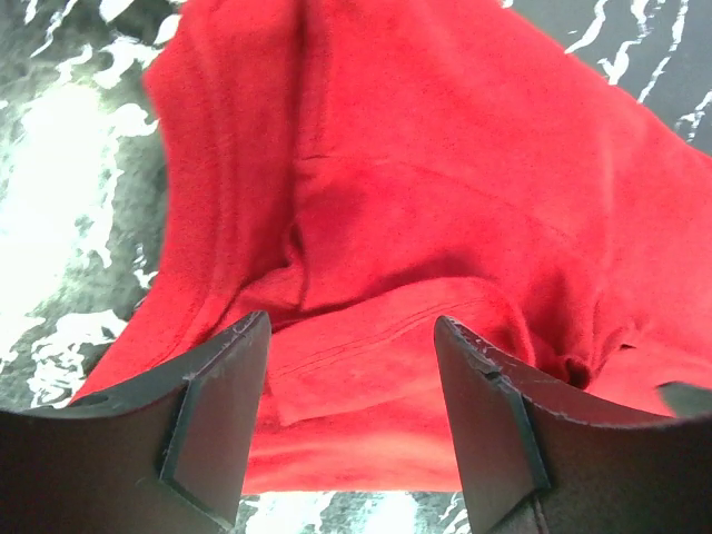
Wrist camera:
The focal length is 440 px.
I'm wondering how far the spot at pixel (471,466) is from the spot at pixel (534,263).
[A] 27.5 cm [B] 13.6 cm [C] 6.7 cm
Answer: [B] 13.6 cm
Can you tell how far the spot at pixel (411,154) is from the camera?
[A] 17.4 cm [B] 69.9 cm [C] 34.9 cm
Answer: [A] 17.4 cm
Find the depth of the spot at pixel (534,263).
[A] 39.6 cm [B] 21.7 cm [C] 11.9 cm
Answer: [B] 21.7 cm
